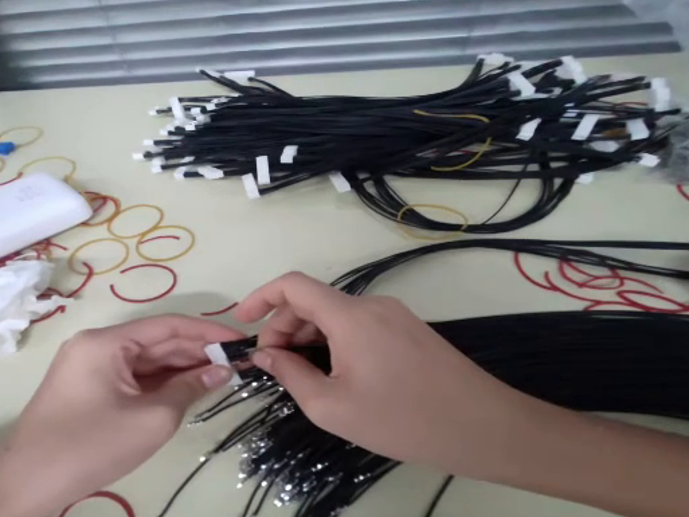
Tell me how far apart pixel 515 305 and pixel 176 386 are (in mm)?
186

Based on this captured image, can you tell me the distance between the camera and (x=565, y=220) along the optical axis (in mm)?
306

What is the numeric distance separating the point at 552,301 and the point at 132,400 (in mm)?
225

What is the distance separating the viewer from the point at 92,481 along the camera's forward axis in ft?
0.42

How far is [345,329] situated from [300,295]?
1.10 inches

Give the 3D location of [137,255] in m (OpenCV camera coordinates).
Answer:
(-0.140, -0.003, 0.263)

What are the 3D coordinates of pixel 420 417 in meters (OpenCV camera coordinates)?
(0.024, 0.071, 0.148)

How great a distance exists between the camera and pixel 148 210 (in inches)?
11.59

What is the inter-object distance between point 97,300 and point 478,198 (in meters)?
0.27

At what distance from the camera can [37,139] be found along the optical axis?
357 millimetres

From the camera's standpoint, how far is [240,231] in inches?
11.16

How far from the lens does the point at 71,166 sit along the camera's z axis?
329 mm

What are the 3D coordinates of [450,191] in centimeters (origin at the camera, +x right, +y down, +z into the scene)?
(7.0, -6.1, 32.5)

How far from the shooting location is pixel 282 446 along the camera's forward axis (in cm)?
18.2

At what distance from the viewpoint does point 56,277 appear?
0.24 m

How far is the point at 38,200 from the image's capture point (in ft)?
0.83

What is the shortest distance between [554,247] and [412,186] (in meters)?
0.10
